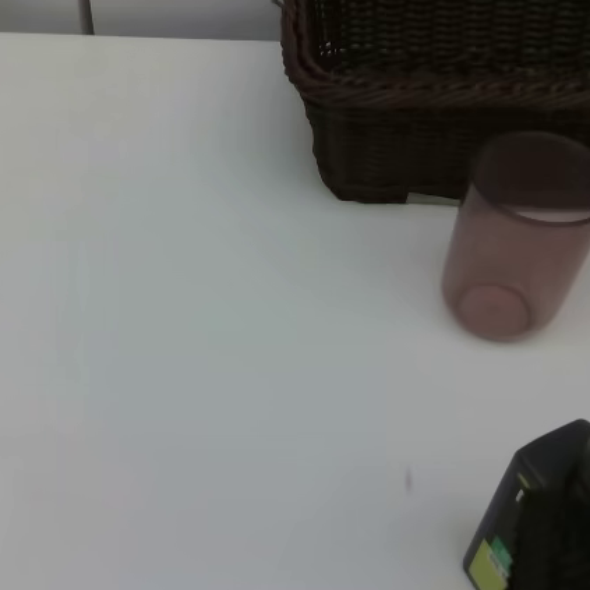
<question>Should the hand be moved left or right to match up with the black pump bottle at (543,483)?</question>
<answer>It's right for the black pump bottle at (543,483).</answer>
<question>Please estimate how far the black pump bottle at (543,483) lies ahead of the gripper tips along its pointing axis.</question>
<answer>14.4 centimeters or so.</answer>
